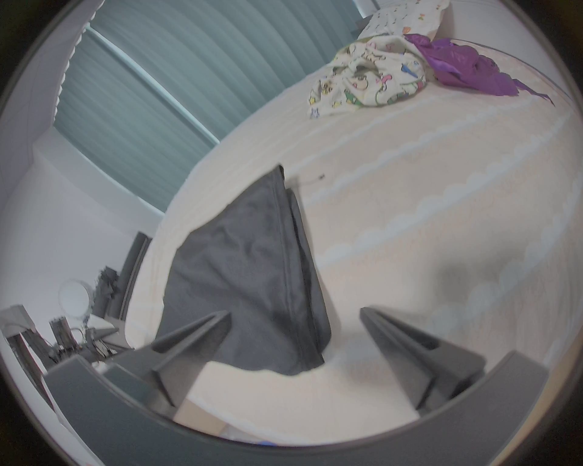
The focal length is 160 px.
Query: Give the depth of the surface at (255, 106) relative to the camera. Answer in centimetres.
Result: approx. 118.0 cm
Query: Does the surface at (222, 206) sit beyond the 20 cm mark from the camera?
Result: yes
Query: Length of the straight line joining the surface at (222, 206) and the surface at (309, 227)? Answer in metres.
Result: approx. 0.244 m
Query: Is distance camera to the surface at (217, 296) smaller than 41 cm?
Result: yes
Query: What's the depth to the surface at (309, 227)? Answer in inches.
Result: approx. 6.4 in
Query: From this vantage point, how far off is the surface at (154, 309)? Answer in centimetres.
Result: approx. 31.8 cm
